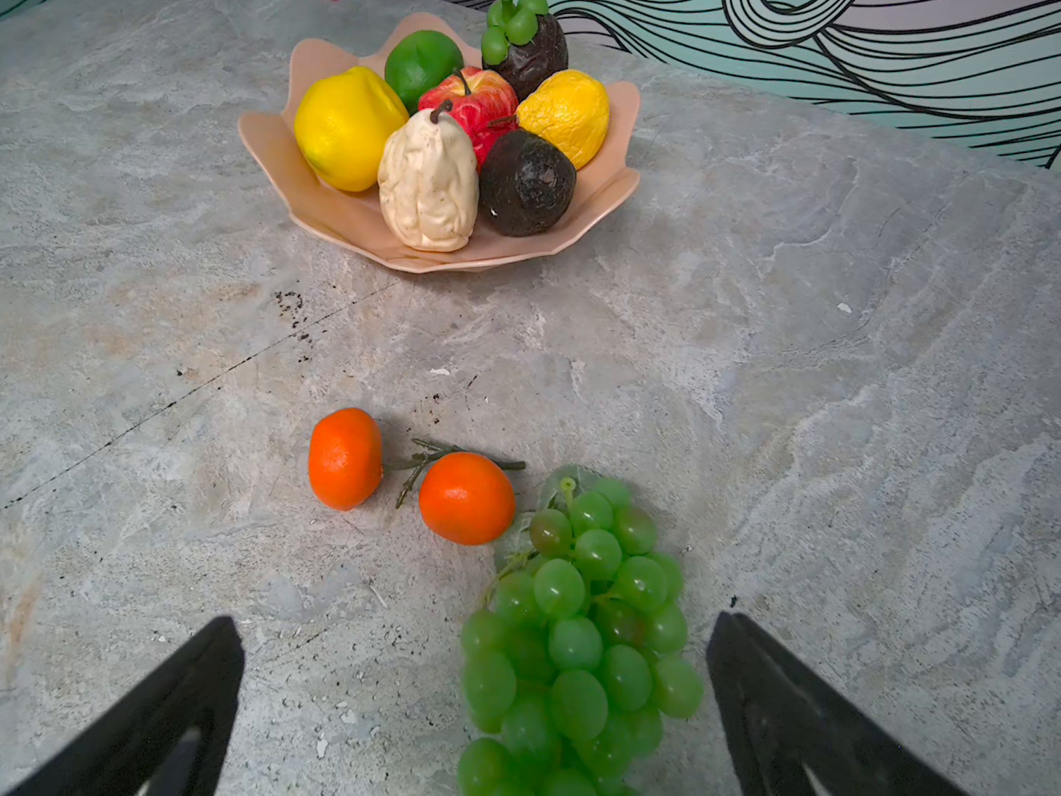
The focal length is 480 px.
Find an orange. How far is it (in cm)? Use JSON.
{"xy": [467, 501], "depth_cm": 19.9}
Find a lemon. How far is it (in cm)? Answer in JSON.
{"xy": [350, 113], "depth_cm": 28.3}
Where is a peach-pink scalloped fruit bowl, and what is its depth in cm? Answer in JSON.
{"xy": [340, 215], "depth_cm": 30.3}
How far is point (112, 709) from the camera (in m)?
0.068
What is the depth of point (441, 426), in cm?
25.9
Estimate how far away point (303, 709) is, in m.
0.190
